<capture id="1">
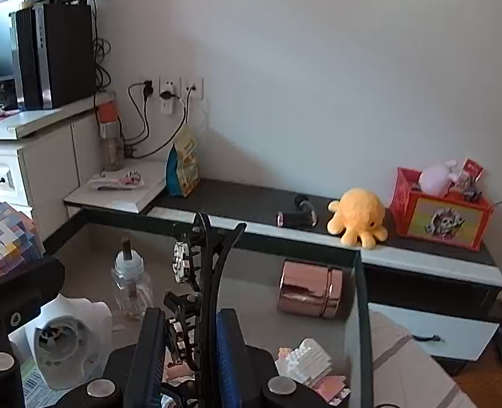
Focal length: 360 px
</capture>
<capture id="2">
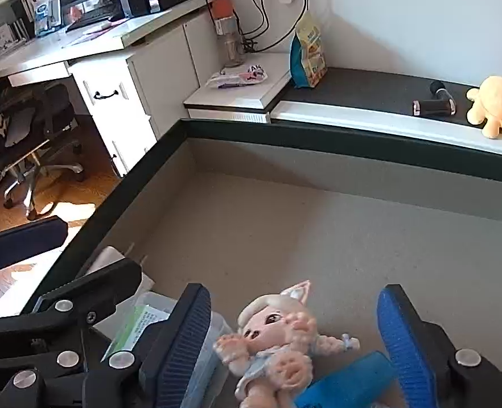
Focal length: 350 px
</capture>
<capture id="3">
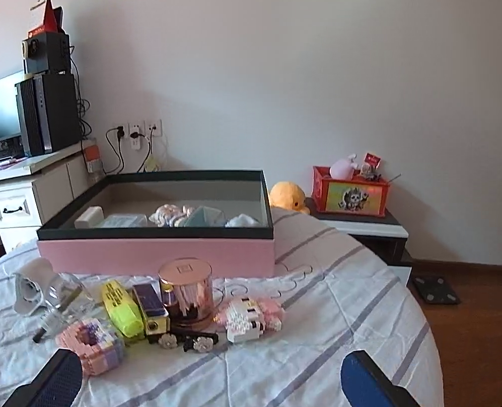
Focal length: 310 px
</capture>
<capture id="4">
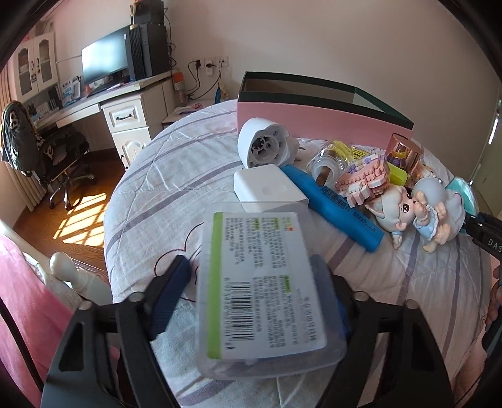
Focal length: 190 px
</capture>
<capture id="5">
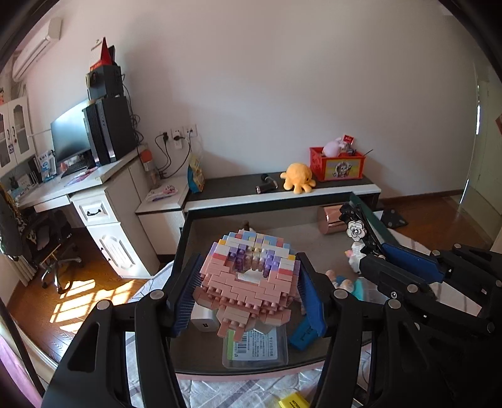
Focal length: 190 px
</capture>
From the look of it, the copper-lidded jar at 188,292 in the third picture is 9.1 inches from the camera.
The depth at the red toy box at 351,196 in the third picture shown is 51.3 inches.
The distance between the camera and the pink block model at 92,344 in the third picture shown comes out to 7.8 inches.
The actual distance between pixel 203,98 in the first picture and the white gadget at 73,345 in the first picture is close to 46.7 inches.
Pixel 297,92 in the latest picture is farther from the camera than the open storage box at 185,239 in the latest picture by 30.0 inches.
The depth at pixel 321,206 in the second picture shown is 9.9 inches.
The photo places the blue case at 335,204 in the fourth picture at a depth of 5.1 inches.
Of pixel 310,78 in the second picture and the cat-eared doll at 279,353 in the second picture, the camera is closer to the cat-eared doll at 279,353 in the second picture.
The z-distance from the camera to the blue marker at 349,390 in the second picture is 5.5 inches.
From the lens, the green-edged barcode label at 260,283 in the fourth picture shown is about 3.1 inches away.
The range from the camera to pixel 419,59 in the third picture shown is 50.4 inches.
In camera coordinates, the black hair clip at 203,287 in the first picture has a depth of 5.0 inches.
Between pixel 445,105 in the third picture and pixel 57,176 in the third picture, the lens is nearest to pixel 57,176 in the third picture.
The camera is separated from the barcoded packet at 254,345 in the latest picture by 5.4 inches.
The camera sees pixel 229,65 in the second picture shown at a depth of 46.6 inches.
